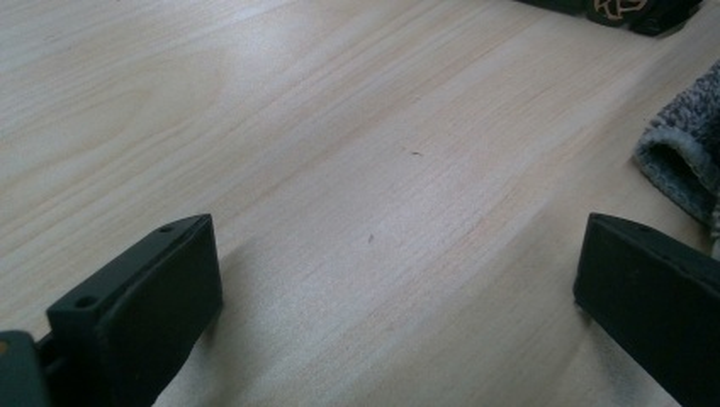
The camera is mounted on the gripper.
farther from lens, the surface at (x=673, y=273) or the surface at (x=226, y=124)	The surface at (x=226, y=124).
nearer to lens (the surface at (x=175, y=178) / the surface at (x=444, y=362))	The surface at (x=444, y=362).
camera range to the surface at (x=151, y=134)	0.122 m.
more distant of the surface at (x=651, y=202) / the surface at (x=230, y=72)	The surface at (x=230, y=72).
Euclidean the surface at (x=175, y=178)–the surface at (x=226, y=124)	0.025 m.
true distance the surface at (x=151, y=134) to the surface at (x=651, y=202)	0.159 m.
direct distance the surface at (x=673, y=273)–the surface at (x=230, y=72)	0.138 m.
